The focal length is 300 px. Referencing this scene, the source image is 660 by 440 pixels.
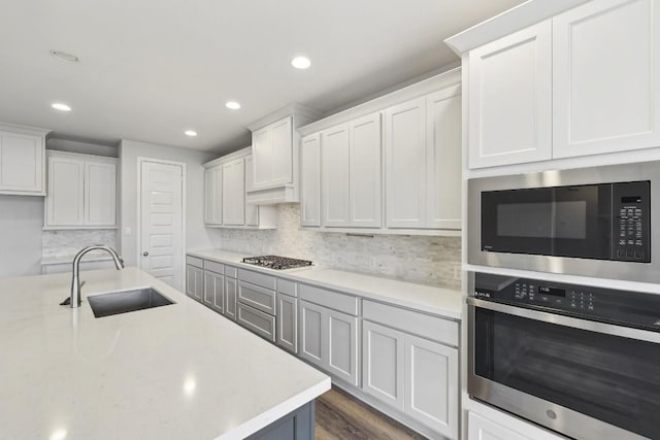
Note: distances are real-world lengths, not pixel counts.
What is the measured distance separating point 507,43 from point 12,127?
17.6 feet

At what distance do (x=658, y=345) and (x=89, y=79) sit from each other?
13.0ft

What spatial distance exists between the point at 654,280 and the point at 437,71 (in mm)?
1946

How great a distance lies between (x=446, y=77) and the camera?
80.6 inches

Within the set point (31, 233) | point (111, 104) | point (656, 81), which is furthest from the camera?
point (31, 233)

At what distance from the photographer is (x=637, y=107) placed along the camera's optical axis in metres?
1.16

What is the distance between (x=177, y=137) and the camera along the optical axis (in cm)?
440

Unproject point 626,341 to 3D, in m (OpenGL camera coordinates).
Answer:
(1.16, -0.48, -1.19)

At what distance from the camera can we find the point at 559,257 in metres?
1.34

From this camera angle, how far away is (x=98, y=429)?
2.48ft

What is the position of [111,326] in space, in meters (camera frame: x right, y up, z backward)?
(-1.08, -0.53, -1.51)

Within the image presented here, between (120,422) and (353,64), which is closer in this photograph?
(120,422)

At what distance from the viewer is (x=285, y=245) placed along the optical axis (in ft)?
13.4

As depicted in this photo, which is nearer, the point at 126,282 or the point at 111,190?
the point at 126,282

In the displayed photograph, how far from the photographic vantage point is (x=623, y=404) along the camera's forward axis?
1.21 metres

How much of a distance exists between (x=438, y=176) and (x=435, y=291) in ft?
2.72

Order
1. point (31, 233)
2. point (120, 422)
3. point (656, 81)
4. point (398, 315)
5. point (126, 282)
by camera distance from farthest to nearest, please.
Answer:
point (31, 233), point (126, 282), point (398, 315), point (656, 81), point (120, 422)

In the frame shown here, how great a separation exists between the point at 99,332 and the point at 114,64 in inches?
79.8

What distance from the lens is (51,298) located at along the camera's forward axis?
2.02m

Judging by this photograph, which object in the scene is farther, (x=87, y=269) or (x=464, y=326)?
(x=87, y=269)

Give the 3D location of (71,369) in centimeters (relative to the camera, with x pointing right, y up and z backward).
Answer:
(-91, -53, -107)

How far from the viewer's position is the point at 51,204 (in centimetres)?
419

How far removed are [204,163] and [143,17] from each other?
366 centimetres
